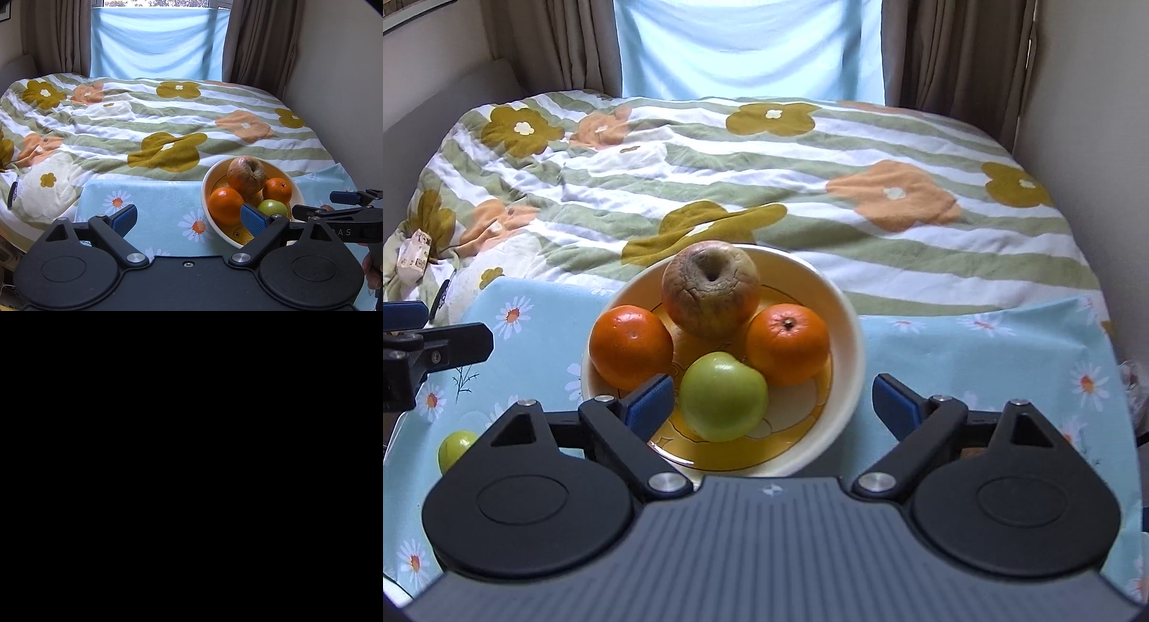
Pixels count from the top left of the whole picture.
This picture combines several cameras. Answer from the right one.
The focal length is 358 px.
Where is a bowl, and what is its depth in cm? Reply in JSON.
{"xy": [851, 312], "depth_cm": 24.9}
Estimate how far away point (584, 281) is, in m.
0.566
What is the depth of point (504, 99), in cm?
103.7
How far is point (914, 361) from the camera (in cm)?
26.0
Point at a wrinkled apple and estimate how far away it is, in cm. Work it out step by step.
Pixel: (710, 296)
Edges: (667, 265), (754, 312)
Size in pixels = sqrt((754 - 667)**2 + (312 - 265)**2) = 99 px
True size ~ 6.8 cm
Distance = focal length * true size / size in pixels = 358 * 6.8 / 99 = 24.6 cm
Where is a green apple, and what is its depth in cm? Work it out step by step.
Pixel: (723, 396)
Edges: (682, 376), (759, 423)
Size in pixels = sqrt((759 - 682)**2 + (423 - 376)**2) = 90 px
True size ~ 5.4 cm
Distance = focal length * true size / size in pixels = 358 * 5.4 / 90 = 21.5 cm
